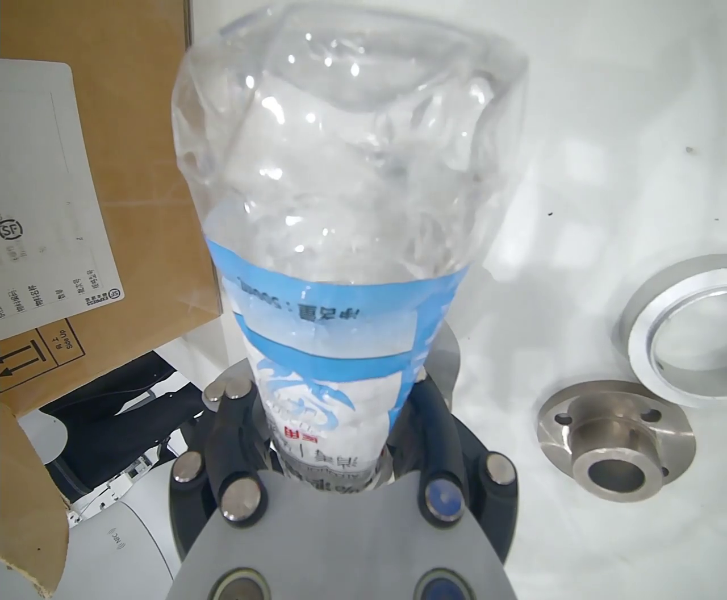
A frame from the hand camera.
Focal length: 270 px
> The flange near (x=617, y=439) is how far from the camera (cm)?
approximately 10.0 cm
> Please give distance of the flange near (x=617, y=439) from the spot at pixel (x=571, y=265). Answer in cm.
approximately 6.8 cm
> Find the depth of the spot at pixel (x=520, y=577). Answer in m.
approximately 0.197 m
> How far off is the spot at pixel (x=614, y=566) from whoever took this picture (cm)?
approximately 14.5 cm
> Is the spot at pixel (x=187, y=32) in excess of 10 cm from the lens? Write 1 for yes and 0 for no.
1
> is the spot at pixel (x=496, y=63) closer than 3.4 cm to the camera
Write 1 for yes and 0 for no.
0
